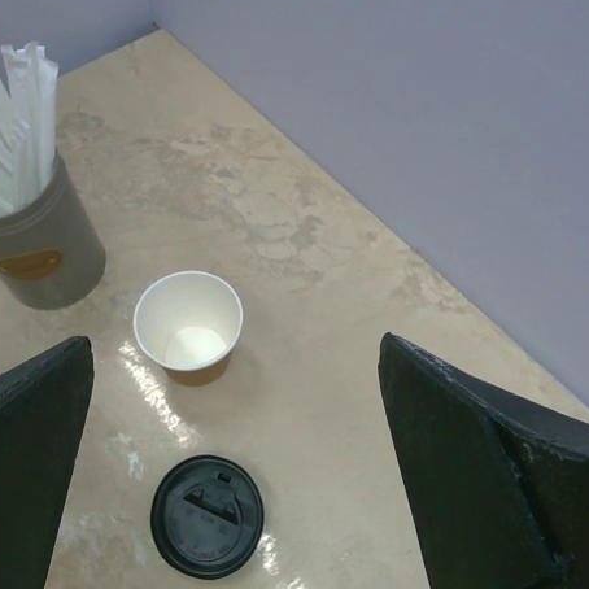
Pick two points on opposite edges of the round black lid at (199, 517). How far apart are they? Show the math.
True span ≈ 9.0 cm
Opposite edges: (151, 517), (262, 517)
Span in the image = 262 - 151 = 111 px
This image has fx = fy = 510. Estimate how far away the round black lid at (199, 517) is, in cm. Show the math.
Distance from the camera = focal length × true span / span in the image = 510 × 9.0 / 111 = 41.4 cm
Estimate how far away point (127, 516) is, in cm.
42.6
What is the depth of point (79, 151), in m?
0.623
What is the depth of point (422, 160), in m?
0.469
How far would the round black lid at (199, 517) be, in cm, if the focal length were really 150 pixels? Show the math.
Distance from the camera = focal length × true span / span in the image = 150 × 9.0 / 111 = 12.2 cm
